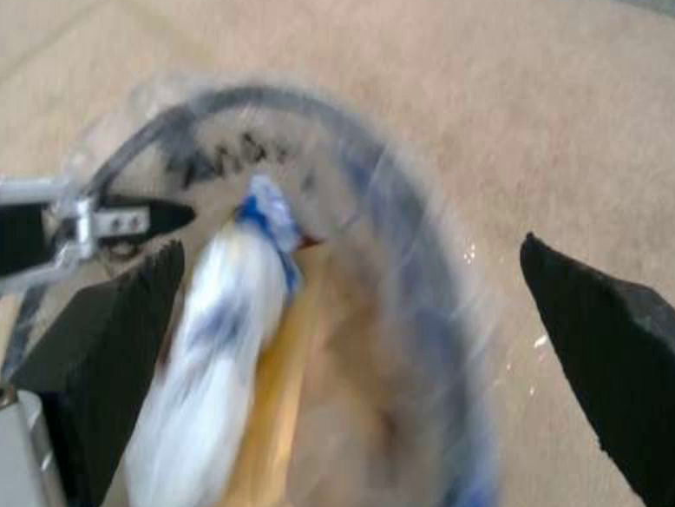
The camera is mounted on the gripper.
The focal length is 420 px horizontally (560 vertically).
point (601, 29) distance from lens = 82 cm
nearer item, point (22, 55) vs point (505, 105) = Point (505, 105)
distance from camera to point (501, 108) = 75 cm
point (549, 133) distance from viewpoint = 71 cm
